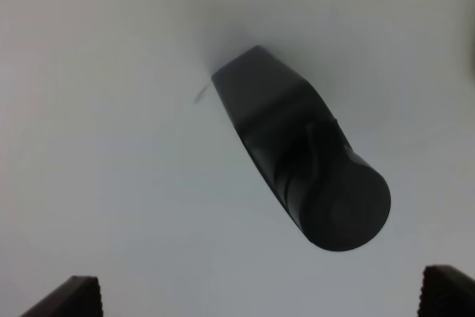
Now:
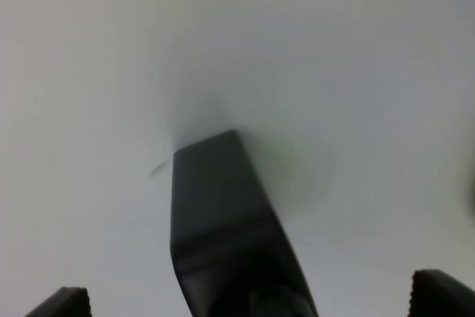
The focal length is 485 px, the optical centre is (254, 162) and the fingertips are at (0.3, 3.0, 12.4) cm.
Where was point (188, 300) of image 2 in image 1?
[258, 166]
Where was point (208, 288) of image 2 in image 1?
[271, 154]
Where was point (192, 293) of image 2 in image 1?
[260, 160]
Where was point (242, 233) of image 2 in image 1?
[289, 109]
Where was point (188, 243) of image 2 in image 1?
[248, 123]
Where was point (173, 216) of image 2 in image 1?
[230, 113]
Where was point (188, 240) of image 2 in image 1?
[248, 120]
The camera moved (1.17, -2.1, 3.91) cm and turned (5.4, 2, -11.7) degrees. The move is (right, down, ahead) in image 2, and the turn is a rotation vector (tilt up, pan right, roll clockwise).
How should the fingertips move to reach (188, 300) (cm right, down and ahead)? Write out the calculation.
Same point in image 1: (258, 166)
Lens distortion: small
With the camera's turn undone = (258, 166) rotated by (-5.4, -2, 11.7) degrees = (236, 211)
Shift in y = 211 - 300 = -89 px
Pixels from centre = 211 - 162 = 49 px
Depth = (focal length · move down - pixels from centre · move ahead) / shift = (485 · (-2.1) - 49 · 3.91) / (-89) = (-1018.5 - 191.59) / (-89) = -1210.09 / (-89) = 13.6 cm
Right of the camera = (x - centre x) · depth / focal length = (188 - 254) · 13.6 / 485 = -1.9 cm
Down from the camera = (y - centre y) · depth / focal length = (300 - 162) · 13.6 / 485 = 3.9 cm
From the fingertips = (right, down, depth) - fingertips = (-1.9, 3.9, 13.6) - (0.3, 3.0, 12.4) = (-2.2, 0.9, 1.2) cm
If I closed now, would that point be between the fingertips? maybe
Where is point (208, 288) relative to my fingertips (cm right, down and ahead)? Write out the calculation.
Same point in image 1: (271, 154)
Lens distortion: small
With the camera's turn undone = (271, 154) rotated by (-5.4, -2, 11.7) degrees = (251, 201)
Shift in y = 201 - 288 = -87 px
Pixels from centre = 201 - 162 = 39 px
Depth = (focal length · move down - pixels from centre · move ahead) / shift = (485 · (-2.1) - 39 · 3.91) / (-87) = (-1018.5 - 152.49) / (-87) = -1170.99 / (-87) = 13.5 cm
Right of the camera = (x - centre x) · depth / focal length = (208 - 254) · 13.5 / 485 = -1.3 cm
Down from the camera = (y - centre y) · depth / focal length = (288 - 162) · 13.5 / 485 = 3.5 cm
From the fingertips = (right, down, depth) - fingertips = (-1.3, 3.5, 13.5) - (0.3, 3.0, 12.4) = (-1.6, 0.5, 1.1) cm
If I closed now, would that point be between the fingertips? maybe
